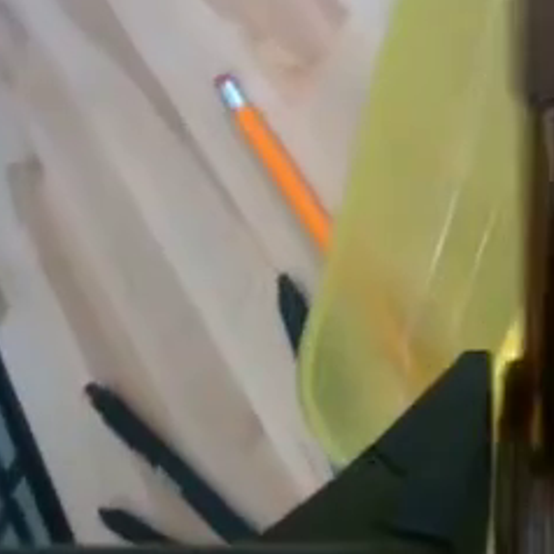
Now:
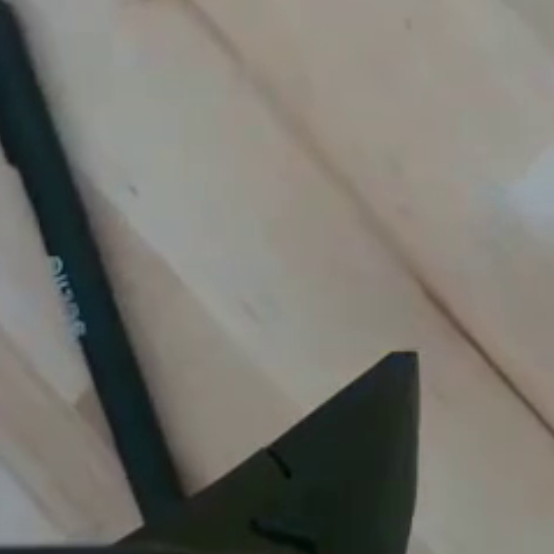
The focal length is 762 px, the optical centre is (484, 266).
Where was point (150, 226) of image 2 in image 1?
out of view
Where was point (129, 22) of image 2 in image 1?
out of view
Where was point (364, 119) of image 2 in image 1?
out of view
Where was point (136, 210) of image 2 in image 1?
out of view
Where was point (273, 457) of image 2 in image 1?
on the gripper
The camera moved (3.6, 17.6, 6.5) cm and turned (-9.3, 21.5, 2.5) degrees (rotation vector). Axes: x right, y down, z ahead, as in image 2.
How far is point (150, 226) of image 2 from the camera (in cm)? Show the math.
In image 1: out of view, so can't triangulate
Estimated depth ≈ 16.5 cm
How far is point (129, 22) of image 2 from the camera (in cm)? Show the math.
In image 1: out of view, so can't triangulate
Estimated depth ≈ 16.0 cm
